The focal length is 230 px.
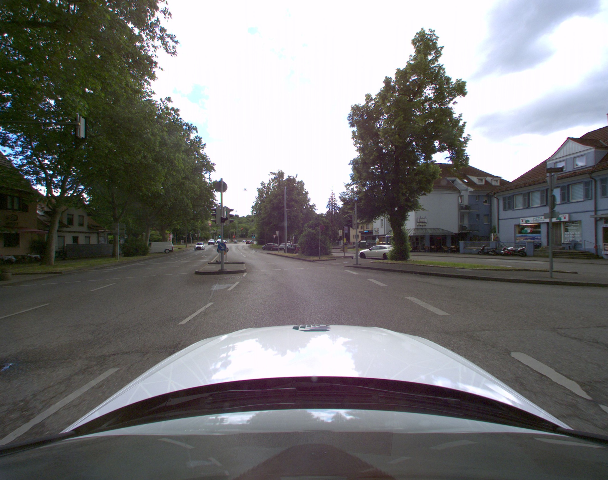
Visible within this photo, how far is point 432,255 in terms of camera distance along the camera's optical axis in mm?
25655

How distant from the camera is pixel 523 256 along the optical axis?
69.4 ft

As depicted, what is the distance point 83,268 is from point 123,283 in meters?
9.29

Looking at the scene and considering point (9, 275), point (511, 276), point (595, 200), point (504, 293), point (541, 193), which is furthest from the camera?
point (541, 193)

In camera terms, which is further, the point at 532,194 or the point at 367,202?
the point at 532,194

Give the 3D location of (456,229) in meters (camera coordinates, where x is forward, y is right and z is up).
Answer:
(31.65, 20.64, 1.27)

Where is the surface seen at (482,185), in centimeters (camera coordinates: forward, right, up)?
(3361, 2570, 777)

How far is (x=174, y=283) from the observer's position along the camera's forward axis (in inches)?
351

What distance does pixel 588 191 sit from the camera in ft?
63.9

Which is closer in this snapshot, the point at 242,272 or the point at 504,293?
the point at 504,293

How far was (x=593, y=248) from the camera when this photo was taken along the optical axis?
63.2 ft

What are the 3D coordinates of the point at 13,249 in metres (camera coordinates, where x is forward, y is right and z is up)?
(20.35, -26.37, -1.00)

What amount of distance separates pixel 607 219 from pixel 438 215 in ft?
49.0

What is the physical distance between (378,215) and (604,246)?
19.3 m

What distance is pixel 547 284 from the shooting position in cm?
805

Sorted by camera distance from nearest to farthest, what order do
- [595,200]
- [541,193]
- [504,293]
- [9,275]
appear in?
1. [504,293]
2. [9,275]
3. [595,200]
4. [541,193]

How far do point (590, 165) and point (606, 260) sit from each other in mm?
8385

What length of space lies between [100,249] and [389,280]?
37.2 meters

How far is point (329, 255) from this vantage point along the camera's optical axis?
71.9ft

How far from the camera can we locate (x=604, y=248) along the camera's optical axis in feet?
60.5

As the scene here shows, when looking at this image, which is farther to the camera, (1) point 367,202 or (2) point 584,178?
(2) point 584,178

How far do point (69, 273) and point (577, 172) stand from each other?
39.0 meters

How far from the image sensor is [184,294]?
6.81 m
